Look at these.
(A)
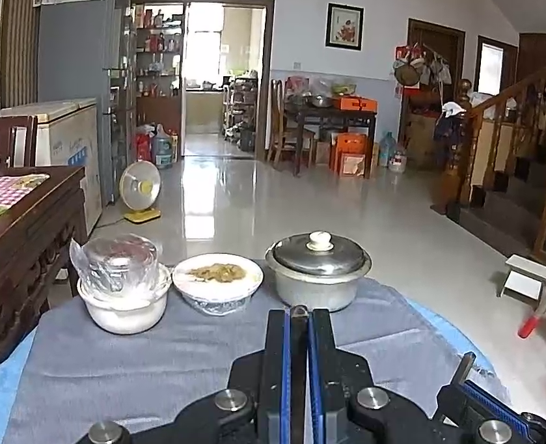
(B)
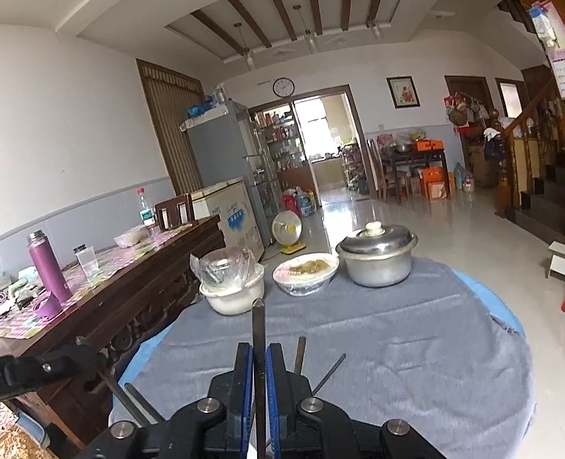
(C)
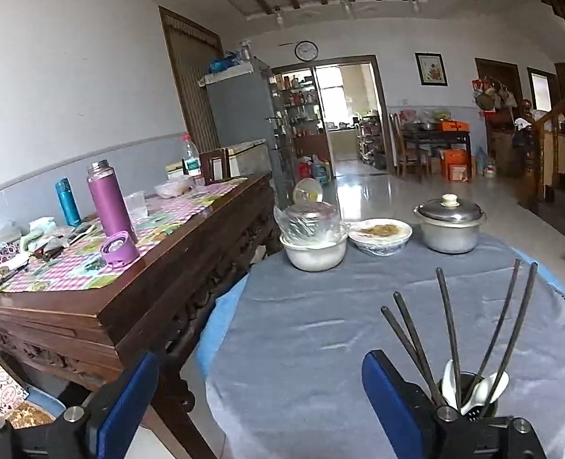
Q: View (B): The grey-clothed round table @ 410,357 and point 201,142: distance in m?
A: 3.24 m
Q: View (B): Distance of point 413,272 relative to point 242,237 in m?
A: 1.99 m
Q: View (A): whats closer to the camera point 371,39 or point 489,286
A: Point 489,286
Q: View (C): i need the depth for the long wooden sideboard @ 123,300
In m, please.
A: 0.38 m
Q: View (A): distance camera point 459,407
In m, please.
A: 0.18 m
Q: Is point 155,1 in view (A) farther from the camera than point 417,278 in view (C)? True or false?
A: True
